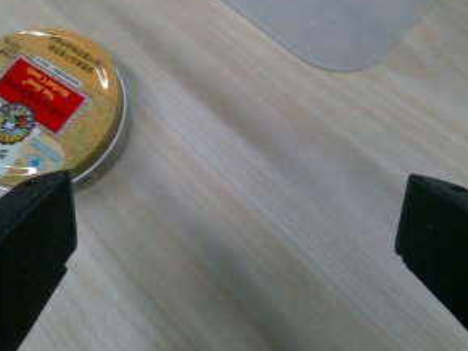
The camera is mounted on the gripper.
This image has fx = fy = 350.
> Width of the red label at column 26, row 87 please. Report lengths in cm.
1.5cm.
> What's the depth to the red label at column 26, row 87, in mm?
139mm.
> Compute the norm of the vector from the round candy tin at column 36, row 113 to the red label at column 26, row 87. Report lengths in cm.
1.3cm.
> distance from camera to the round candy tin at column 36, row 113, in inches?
5.3in.
